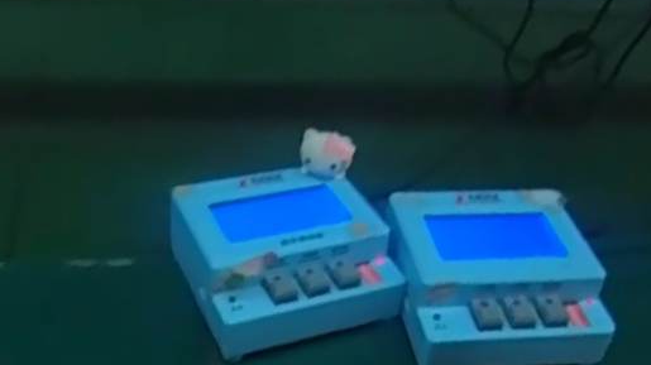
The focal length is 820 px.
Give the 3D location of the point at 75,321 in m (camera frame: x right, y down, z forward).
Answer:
(-0.131, 0.073, 0.429)

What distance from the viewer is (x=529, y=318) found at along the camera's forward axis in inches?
16.21

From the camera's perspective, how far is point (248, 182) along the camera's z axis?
0.462 m

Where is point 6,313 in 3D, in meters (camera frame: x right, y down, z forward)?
(-0.164, 0.068, 0.422)

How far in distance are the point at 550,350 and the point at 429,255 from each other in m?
0.079

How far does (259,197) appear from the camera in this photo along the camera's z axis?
1.494 feet

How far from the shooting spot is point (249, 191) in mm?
458

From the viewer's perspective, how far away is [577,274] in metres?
0.427

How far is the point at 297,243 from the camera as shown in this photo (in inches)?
16.57

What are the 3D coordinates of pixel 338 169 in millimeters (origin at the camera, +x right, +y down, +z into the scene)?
(7, -7, 468)

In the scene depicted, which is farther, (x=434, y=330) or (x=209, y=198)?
(x=209, y=198)

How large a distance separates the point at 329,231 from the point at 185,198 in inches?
3.21

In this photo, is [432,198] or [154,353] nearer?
[154,353]

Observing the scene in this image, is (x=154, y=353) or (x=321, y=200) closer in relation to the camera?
(x=154, y=353)

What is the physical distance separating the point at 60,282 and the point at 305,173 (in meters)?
0.149

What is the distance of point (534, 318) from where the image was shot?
0.412 meters

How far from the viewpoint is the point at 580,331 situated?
418 millimetres

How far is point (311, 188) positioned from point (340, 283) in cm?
7.0

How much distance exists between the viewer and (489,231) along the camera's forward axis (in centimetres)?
45.1

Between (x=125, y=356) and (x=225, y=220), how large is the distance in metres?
0.086

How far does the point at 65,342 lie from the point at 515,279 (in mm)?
231
